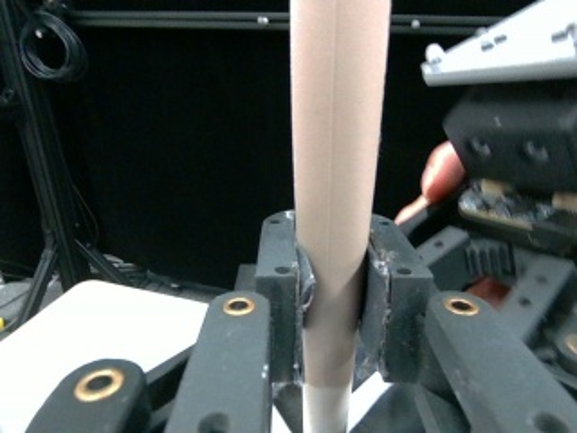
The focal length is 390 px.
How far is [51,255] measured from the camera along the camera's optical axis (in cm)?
132.8

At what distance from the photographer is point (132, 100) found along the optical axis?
1.170 metres

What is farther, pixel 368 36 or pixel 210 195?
pixel 210 195

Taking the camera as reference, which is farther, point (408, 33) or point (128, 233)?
point (128, 233)

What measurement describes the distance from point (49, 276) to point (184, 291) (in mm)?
449

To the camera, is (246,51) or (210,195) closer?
(246,51)

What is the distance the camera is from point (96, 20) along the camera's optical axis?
42.84 inches

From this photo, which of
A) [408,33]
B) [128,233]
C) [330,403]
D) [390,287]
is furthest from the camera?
[128,233]

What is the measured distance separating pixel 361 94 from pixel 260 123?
1059 millimetres

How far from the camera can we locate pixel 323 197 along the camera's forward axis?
81 millimetres

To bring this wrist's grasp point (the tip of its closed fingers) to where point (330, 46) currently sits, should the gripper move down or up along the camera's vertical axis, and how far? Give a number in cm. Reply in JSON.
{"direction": "up", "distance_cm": 3.7}

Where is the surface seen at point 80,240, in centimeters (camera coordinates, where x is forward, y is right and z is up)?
(137.8, -72.8, -8.5)

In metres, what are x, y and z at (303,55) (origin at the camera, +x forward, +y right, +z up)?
(0.070, 0.003, 0.029)

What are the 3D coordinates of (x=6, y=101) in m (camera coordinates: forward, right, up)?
(1.110, -0.795, 0.323)

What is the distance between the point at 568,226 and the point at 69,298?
2.084ft

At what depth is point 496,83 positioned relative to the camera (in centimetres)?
12.4

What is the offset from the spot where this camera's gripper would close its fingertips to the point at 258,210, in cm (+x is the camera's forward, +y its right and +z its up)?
(110.0, -10.3, 2.7)

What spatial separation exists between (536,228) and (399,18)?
93.1cm

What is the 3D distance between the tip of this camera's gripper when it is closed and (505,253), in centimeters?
7.1

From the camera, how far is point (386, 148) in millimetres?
1033

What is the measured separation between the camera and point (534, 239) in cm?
12.7

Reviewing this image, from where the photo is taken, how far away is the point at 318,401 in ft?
0.384

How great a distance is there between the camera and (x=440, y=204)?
0.547ft

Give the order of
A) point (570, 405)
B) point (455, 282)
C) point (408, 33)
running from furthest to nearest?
point (408, 33) → point (455, 282) → point (570, 405)

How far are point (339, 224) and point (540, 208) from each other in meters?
0.086

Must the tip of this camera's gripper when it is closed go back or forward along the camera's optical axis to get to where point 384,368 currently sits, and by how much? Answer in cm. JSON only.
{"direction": "back", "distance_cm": 3.1}
